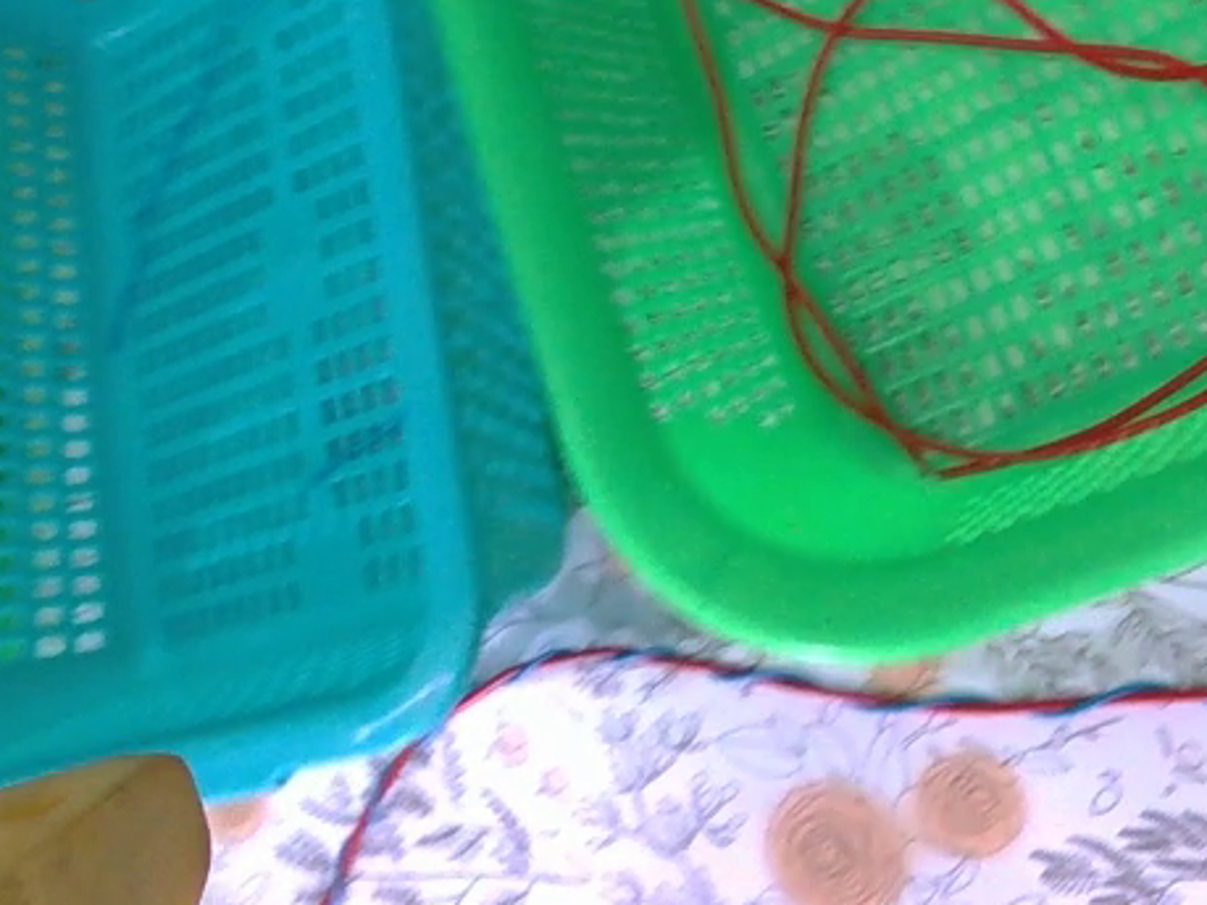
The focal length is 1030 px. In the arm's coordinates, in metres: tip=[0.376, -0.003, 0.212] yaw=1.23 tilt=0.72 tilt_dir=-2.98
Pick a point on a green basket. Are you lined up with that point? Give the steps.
Green basket: at (1032, 230)
Spot straight below the gripper: (1001, 658)
Offset right in the image: about 0.017 m
Offset up in the image: about 0.114 m
Image right, in the arm's axes = (cos(yaw), sin(yaw)) = (cos(1.23), sin(1.23)) = (0.334, 0.942)
Image up, in the arm's axes = (-sin(yaw), cos(yaw)) = (-0.942, 0.334)
Move = offset right * image right + offset up * image up = 0.017 * (0.334, 0.942) + 0.114 * (-0.942, 0.334) = (-0.102, 0.054) m
Target = tip + move = (0.376, -0.003) + (-0.102, 0.054) = (0.274, 0.051) m
Distance to move = sqrt((-0.102)^2 + 0.054^2) = 0.115 m
Lined up (within 0.02 m)? 0.115 >= 0.02, so no
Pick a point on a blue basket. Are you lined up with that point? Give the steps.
Blue basket: at (209, 474)
Spot straight below the gripper: (1001, 658)
Offset right in the image: about -0.286 m
Offset up in the image: about 0.066 m
Image right, in the arm's axes = (cos(yaw), sin(yaw)) = (cos(1.23), sin(1.23)) = (0.334, 0.942)
Image up, in the arm's axes = (-sin(yaw), cos(yaw)) = (-0.942, 0.334)
Move = offset right * image right + offset up * image up = -0.286 * (0.334, 0.942) + 0.066 * (-0.942, 0.334) = (-0.158, -0.247) m
Target = tip + move = (0.376, -0.003) + (-0.158, -0.247) = (0.218, -0.250) m
Distance to move = sqrt((-0.158)^2 + (-0.247)^2) = 0.293 m
Lined up (within 0.02 m)? 0.293 >= 0.02, so no
